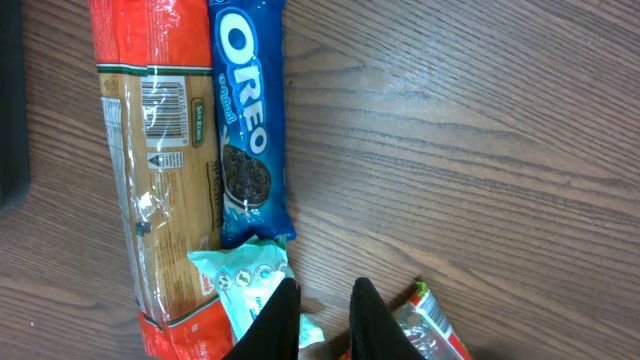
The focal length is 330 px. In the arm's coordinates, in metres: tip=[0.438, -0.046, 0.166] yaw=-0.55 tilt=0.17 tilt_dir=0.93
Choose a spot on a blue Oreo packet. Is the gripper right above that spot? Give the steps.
Blue Oreo packet: pixel (245, 19)
Going straight down, the gripper lands at: (317, 163)
Gap right in the picture ≈ -0.044 m
Gap up in the picture ≈ 0.097 m
Picture right, in the arm's axes = (cos(yaw), sin(yaw)) = (cos(-0.55), sin(-0.55)) = (0.853, -0.523)
Picture up, in the arm's axes = (-sin(yaw), cos(yaw)) = (0.523, 0.853)
Move = gap right × picture right + gap up × picture up = -0.044 × (0.853, -0.523) + 0.097 × (0.523, 0.853) = (0.013, 0.106) m
Goal = tip + move = (0.438, -0.046) + (0.013, 0.106) = (0.451, 0.060) m
Length of the move = √(0.013² + 0.106²) = 0.107 m
Lined up (within 0.02 m)? 0.107 ≥ 0.02, so no
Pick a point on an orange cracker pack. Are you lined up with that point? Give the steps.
Orange cracker pack: pixel (150, 31)
Going straight down, the gripper lands at: (317, 163)
Gap right in the picture ≈ -0.098 m
Gap up in the picture ≈ 0.089 m
Picture right, in the arm's axes = (cos(yaw), sin(yaw)) = (cos(-0.55), sin(-0.55)) = (0.853, -0.523)
Picture up, in the arm's axes = (-sin(yaw), cos(yaw)) = (0.523, 0.853)
Move = gap right × picture right + gap up × picture up = -0.098 × (0.853, -0.523) + 0.089 × (0.523, 0.853) = (-0.037, 0.127) m
Goal = tip + move = (0.438, -0.046) + (-0.037, 0.127) = (0.401, 0.081) m
Length of the move = √((-0.037)² + 0.127²) = 0.132 m
Lined up (within 0.02 m)? 0.132 ≥ 0.02, so no
